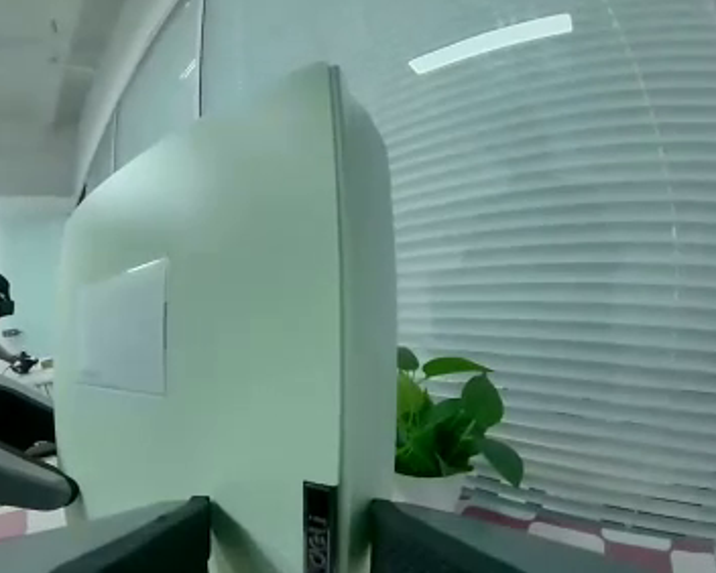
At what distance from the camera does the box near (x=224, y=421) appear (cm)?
8.5

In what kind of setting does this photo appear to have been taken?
The photo appears to have been taken indoors, in a room resembling an office or a laboratory.

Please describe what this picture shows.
The picture shows a pale, flat-sided object resembling a file box between dark gripper fingers, with a green potted plant and window blinds behind it.

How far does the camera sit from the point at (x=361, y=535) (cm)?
7.5

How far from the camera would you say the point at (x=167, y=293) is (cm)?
9.9

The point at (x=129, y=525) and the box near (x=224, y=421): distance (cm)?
4.3

